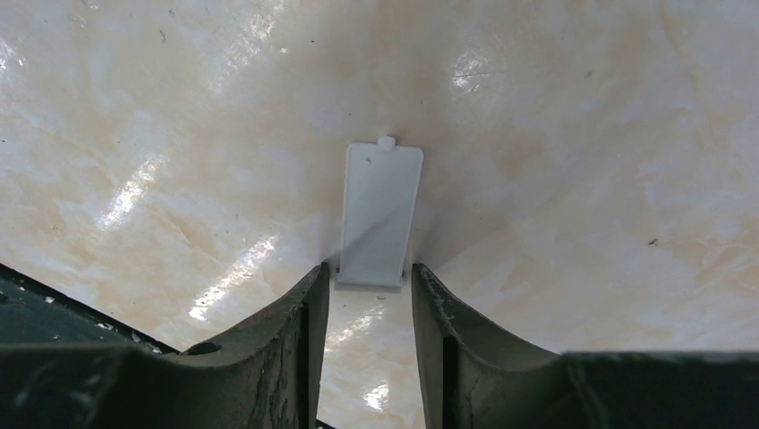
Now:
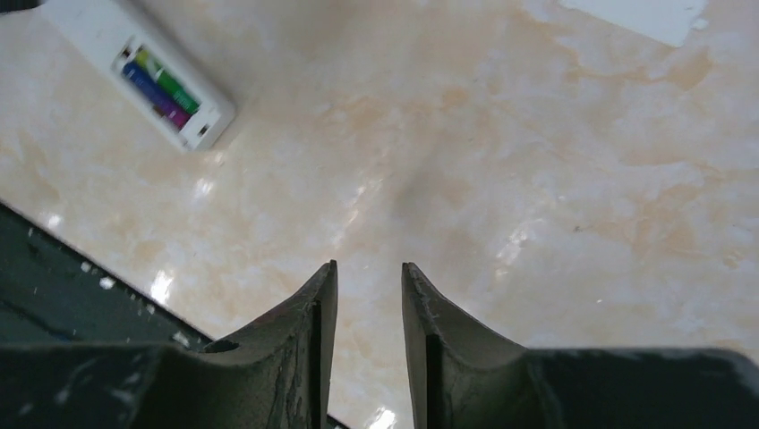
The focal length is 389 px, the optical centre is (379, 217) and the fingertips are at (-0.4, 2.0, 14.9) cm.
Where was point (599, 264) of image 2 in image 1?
[647, 284]
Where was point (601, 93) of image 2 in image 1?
out of view
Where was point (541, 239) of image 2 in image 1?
[601, 246]
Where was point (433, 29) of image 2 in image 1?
out of view
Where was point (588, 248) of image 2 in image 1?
[650, 265]
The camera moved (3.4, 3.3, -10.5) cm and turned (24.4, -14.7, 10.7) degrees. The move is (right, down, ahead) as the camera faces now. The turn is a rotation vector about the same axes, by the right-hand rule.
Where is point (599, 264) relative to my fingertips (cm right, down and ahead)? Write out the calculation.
Same point in image 1: (647, 284)
Lens distortion: small
Corrected for the turn = (647, 284) rotated by (-24.4, 14.7, -10.7) degrees = (942, 438)
Parallax in x = 942 − 599 = 343 px
Pixels from centre = 942 − 379 = 563 px
Depth = (focal length × move right − pixels from centre × move ahead) / parallax = (389 × 3.4 − 563 × (-10.5)) / 343 = (1322.6 − (-5911.5)) / 343 = 7234.1 / 343 = 21.1 cm
Right of the camera = (x − centre x) × depth / focal length = (599 − 379) × 21.1 / 389 = 11.9 cm
Down from the camera = (y − centre y) × depth / focal length = (264 − 217) × 21.1 / 389 = 2.5 cm
From the fingertips = (right, down, depth) − fingertips = (11.9, 2.5, 21.1) − (-0.4, 2.0, 14.9) = (12.3, 0.5, 6.2) cm
Is that point where the fingertips would close? no
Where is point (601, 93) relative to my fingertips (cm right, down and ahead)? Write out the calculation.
Same point in image 1: out of view, so can't triangulate
Depth by eye ≈ 19.1 cm
Right of the camera ≈ 11.1 cm
Down from the camera ≈ -6.2 cm
From the fingertips = (right, down, depth) − fingertips = (11.1, -6.2, 19.1) − (-0.4, 2.0, 14.9) = (11.5, -8.2, 4.2) cm
Is that point where the fingertips would close? no
